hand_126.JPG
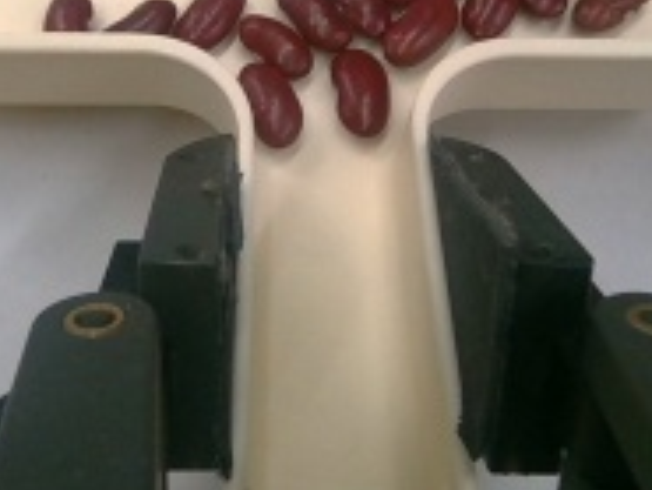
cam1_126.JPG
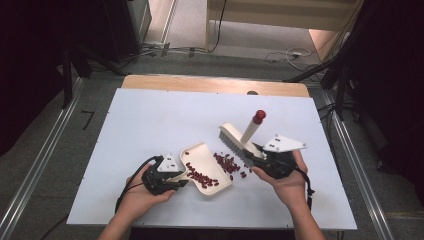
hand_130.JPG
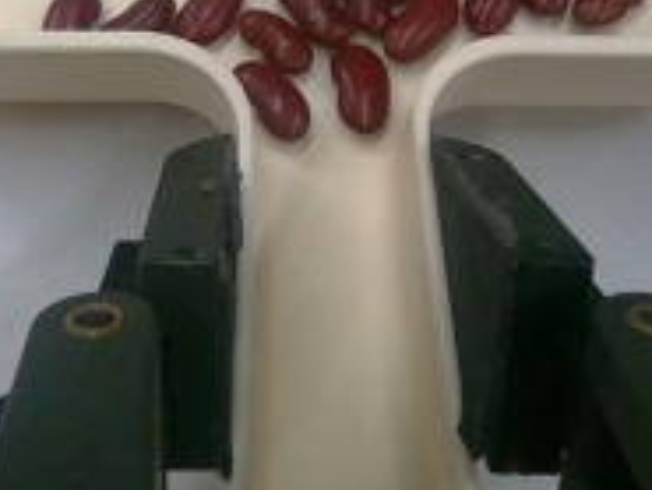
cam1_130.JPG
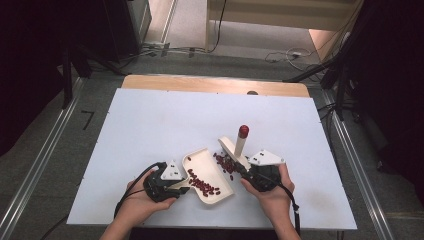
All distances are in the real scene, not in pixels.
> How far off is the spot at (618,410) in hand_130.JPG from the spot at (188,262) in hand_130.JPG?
1.5 inches
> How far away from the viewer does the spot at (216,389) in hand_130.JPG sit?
2.8 inches
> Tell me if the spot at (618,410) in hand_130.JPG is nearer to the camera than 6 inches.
yes
